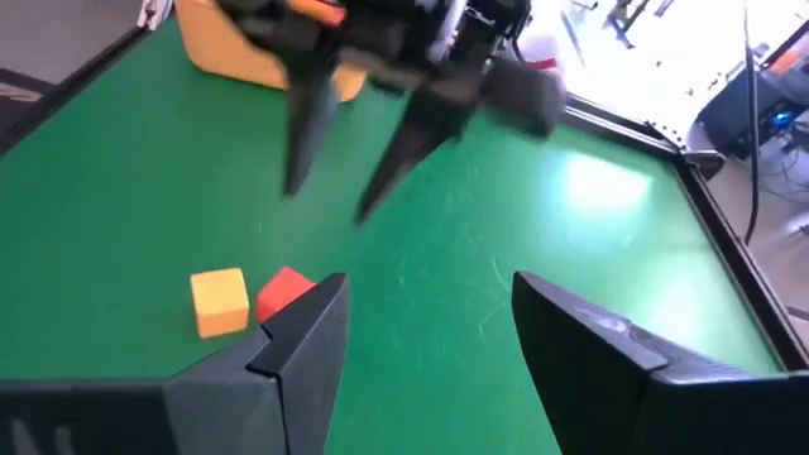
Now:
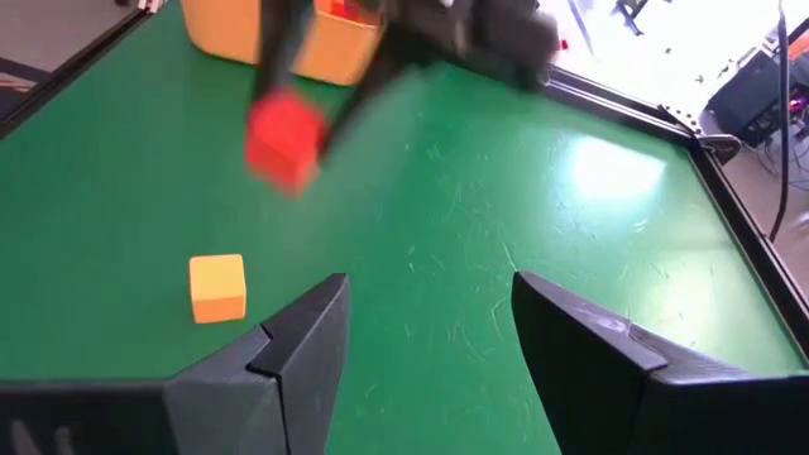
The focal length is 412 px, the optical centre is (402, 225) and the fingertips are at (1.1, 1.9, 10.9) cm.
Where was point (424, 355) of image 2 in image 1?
[413, 368]
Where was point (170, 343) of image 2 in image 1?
[169, 350]
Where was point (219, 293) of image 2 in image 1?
[222, 307]
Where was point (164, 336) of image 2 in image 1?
[164, 345]
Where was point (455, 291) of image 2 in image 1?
[444, 305]
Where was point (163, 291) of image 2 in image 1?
[163, 302]
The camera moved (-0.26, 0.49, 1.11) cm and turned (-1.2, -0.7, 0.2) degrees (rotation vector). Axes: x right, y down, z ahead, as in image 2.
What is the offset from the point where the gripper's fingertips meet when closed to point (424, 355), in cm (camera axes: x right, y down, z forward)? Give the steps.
In image 1: (413, 368)
Lens distortion: small
Corrected for the turn = (413, 368) rotated by (1.2, 0.7, -0.2) degrees = (418, 358)
Shift in x = 418 - 424 = -6 px, too small to triangulate
Depth by eye ≈ 28.0 cm
Right of the camera = (x - centre x) × depth / focal length = (424 - 402) × 28.0 / 412 = 1.5 cm
Down from the camera = (y - centre y) × depth / focal length = (355 - 225) × 28.0 / 412 = 8.8 cm
From the fingertips = (right, down, depth) - fingertips = (1.5, 8.8, 28.0) - (1.1, 1.9, 10.9) = (0.4, 6.9, 17.1) cm
Between the fingers? no
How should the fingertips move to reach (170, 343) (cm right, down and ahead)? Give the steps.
In image 1: (169, 350)
Lens distortion: small
Corrected for the turn = (169, 350) rotated by (1.2, 0.7, -0.2) degrees = (177, 341)
Shift in x = 177 - 170 = 7 px, too small to triangulate
Depth by eye ≈ 23.8 cm
Right of the camera ≈ -13.6 cm
Down from the camera ≈ 6.9 cm
From the fingertips = (right, down, depth) - fingertips = (-13.6, 6.9, 23.8) - (1.1, 1.9, 10.9) = (-14.7, 5.0, 12.9) cm
Between the fingers? no
